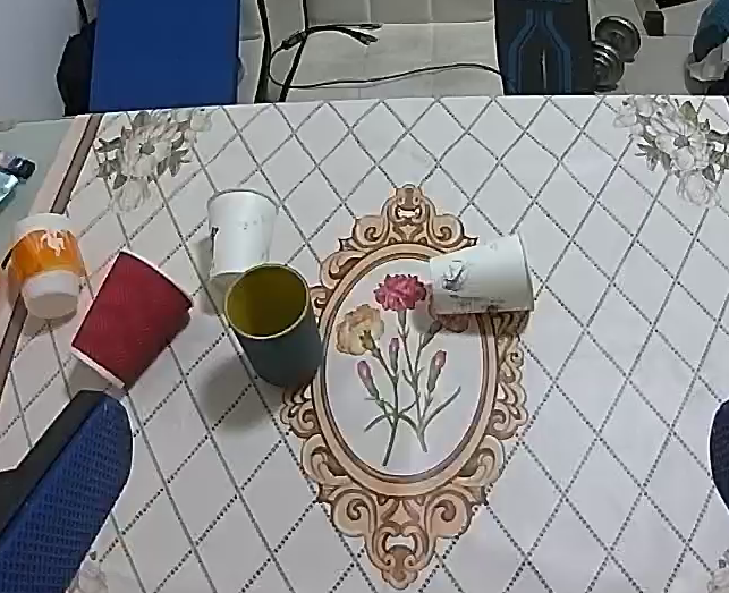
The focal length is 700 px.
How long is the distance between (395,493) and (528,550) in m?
0.122

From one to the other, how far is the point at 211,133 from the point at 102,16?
678 mm

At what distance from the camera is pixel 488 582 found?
52.4 cm

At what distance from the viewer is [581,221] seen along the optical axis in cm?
71.4

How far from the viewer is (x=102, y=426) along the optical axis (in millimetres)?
104

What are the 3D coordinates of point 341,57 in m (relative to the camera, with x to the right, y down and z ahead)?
(-0.052, -0.503, 1.404)

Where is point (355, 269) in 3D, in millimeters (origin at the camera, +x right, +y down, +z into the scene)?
(-9, -27, 702)

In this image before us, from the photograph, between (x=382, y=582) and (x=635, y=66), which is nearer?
(x=382, y=582)

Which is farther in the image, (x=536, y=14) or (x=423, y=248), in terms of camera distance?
(x=536, y=14)

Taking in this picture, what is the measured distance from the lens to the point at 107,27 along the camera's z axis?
127.1 centimetres

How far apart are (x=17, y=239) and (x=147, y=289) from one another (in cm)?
17.6

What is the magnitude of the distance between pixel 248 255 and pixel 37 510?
575mm

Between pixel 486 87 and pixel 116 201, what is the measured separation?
2.717 ft

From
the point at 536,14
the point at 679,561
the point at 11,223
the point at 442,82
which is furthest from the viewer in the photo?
the point at 536,14

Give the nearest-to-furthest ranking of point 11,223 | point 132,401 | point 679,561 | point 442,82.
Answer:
point 679,561
point 132,401
point 11,223
point 442,82

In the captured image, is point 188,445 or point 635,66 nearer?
point 188,445

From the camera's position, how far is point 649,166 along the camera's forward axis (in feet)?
2.468

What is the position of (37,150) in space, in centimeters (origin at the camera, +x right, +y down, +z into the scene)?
(-43.8, -17.9, 83.5)

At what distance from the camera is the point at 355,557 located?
0.543 metres

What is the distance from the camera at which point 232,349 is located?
655mm

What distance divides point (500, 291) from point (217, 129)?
0.418 metres

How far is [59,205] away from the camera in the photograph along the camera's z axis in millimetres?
769

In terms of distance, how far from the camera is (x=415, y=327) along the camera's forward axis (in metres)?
0.662
